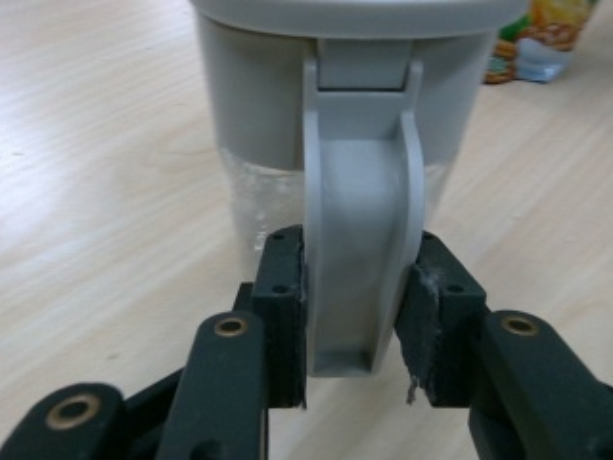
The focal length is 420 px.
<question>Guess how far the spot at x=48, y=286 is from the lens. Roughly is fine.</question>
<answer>~17cm</answer>
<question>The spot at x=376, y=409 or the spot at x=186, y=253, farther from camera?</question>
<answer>the spot at x=186, y=253</answer>
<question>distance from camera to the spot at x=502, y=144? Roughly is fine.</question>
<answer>~22cm</answer>
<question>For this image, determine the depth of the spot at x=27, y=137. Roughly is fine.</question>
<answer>~22cm</answer>
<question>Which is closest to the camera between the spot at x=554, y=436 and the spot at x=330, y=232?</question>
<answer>the spot at x=554, y=436</answer>
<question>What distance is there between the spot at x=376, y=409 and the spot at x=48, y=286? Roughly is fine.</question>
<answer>~13cm</answer>
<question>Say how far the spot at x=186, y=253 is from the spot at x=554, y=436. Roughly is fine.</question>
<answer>~15cm</answer>
